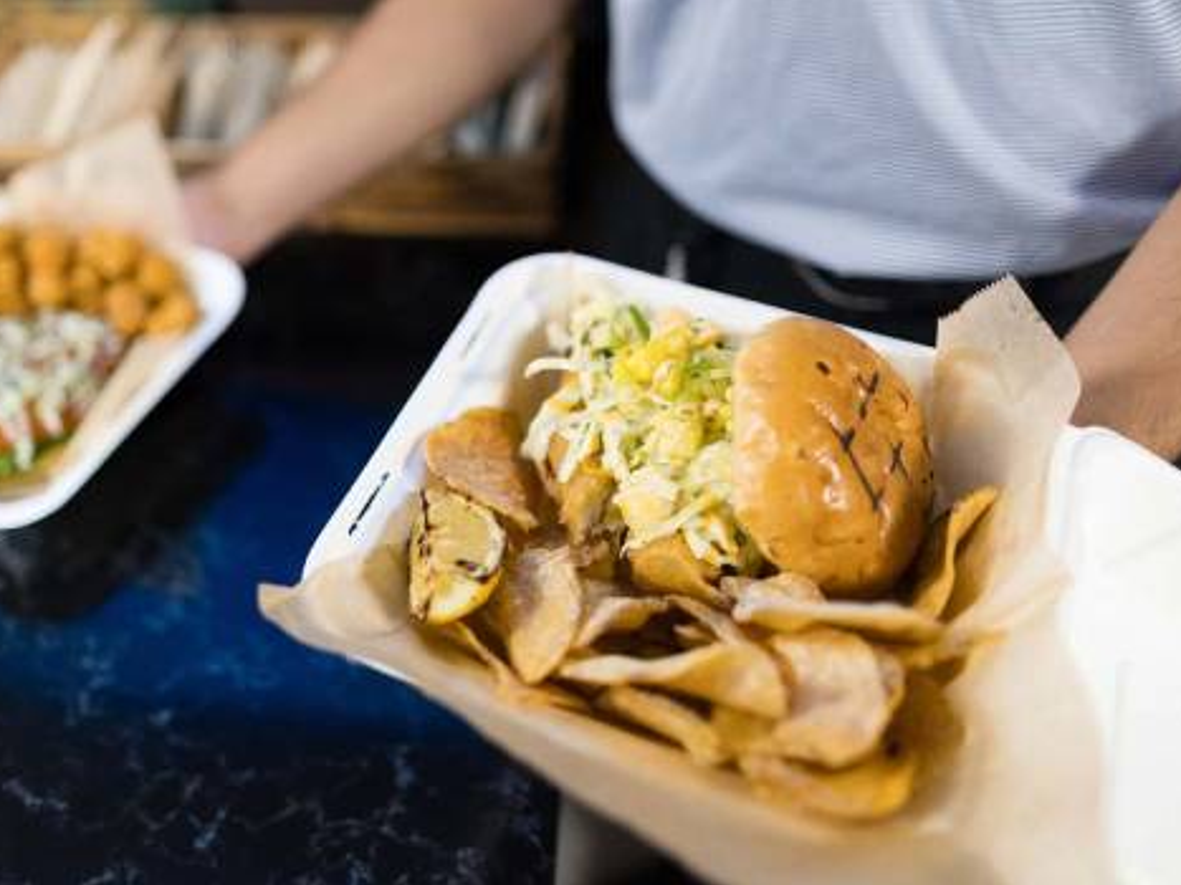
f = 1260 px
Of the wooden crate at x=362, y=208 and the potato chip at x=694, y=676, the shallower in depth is the potato chip.
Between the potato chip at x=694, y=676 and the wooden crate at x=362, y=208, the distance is 66.8 cm.
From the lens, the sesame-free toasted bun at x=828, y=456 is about 45.1 cm away.
